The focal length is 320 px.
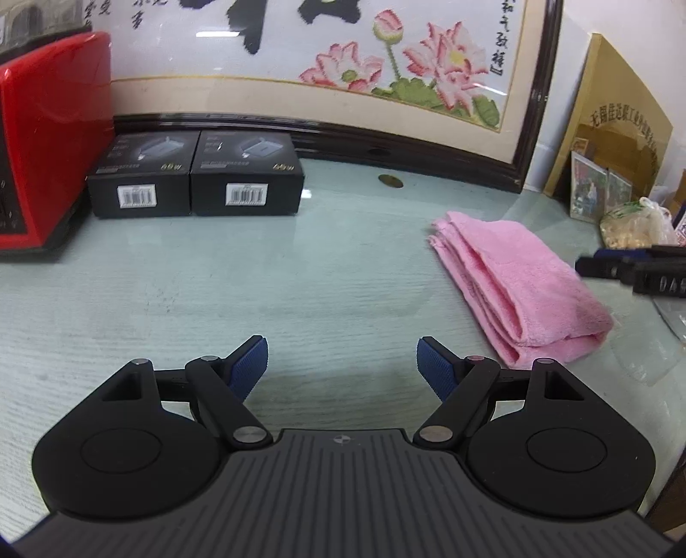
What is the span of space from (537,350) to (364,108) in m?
0.340

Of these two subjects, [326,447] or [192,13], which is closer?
[326,447]

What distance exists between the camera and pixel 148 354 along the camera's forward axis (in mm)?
165

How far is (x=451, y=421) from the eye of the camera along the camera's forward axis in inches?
2.55

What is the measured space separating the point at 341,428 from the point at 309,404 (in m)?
0.023

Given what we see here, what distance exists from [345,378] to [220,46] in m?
0.372

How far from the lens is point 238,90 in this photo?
1.072ft

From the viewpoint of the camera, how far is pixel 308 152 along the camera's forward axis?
1.274ft

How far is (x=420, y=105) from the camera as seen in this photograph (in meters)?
0.392

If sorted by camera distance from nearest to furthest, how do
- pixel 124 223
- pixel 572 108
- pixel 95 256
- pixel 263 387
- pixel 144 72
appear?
1. pixel 263 387
2. pixel 95 256
3. pixel 124 223
4. pixel 144 72
5. pixel 572 108

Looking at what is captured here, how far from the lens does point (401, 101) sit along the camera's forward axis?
0.384 meters

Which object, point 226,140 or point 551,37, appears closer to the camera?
point 226,140

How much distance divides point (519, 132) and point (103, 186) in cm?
57.0

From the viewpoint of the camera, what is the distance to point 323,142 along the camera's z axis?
1.264ft

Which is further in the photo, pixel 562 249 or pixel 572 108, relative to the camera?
pixel 572 108

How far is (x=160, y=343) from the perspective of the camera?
0.173 metres

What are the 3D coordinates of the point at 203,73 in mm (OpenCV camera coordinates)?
(-167, -229, 303)

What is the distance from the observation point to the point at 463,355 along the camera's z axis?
0.731 ft

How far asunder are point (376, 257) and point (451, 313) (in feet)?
0.270

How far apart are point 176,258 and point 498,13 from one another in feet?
1.747

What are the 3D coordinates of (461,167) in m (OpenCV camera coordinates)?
(0.177, -0.152, 0.448)

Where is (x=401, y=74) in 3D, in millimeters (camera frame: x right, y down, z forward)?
(74, -252, 364)

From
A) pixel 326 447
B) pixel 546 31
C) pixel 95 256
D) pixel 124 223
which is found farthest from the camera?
pixel 546 31
